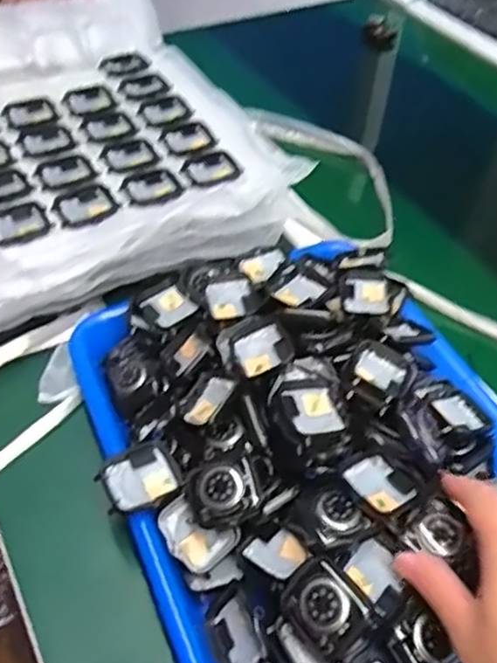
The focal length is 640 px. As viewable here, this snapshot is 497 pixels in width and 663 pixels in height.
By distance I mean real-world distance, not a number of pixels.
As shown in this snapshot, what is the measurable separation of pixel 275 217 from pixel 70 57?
316 millimetres

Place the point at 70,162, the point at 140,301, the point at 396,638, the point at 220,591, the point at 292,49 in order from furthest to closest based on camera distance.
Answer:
the point at 292,49, the point at 70,162, the point at 140,301, the point at 220,591, the point at 396,638

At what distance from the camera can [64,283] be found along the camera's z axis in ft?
1.522

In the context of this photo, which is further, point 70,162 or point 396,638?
point 70,162

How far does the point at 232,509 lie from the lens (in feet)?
1.196

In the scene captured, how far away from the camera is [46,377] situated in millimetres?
466

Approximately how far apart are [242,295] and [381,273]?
0.111 m

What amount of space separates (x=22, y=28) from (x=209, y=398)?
441mm

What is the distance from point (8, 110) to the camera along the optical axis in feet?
1.889

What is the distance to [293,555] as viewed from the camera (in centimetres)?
37.8

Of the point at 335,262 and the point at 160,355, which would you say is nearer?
the point at 160,355

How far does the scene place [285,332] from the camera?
1.411ft

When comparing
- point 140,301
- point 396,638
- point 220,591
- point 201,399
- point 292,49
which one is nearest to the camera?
point 396,638

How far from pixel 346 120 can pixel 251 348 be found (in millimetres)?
774

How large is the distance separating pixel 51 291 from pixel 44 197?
0.087m

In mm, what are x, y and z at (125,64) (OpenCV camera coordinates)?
(-125, -271, 635)

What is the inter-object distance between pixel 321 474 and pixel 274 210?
8.88 inches

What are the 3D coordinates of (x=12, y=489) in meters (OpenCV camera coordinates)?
(-0.154, 0.103, 0.428)

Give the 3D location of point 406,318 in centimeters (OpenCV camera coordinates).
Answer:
(11.7, -1.0, 46.7)

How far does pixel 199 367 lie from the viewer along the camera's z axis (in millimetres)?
429

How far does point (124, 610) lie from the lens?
0.381m

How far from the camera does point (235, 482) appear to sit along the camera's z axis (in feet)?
1.212

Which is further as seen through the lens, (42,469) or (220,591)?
(42,469)
